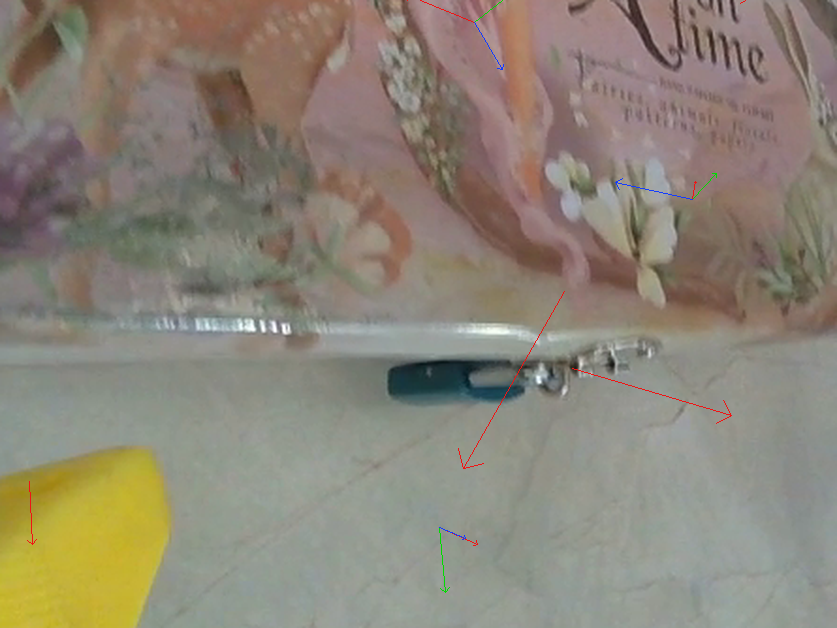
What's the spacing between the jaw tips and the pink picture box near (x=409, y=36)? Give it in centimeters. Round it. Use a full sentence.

Measured from the fingertips, the pink picture box near (x=409, y=36) is 8 centimetres away.

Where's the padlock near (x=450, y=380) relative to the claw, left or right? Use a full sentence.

In this image, the padlock near (x=450, y=380) sits on the gripper's left.

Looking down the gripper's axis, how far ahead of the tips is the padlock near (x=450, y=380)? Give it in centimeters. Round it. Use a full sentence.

Along the tool axis, the padlock near (x=450, y=380) sits beyond the tool tip by 7 centimetres.

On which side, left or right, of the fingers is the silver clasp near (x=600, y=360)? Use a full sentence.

Relative to the end effector, the silver clasp near (x=600, y=360) falls on the right.

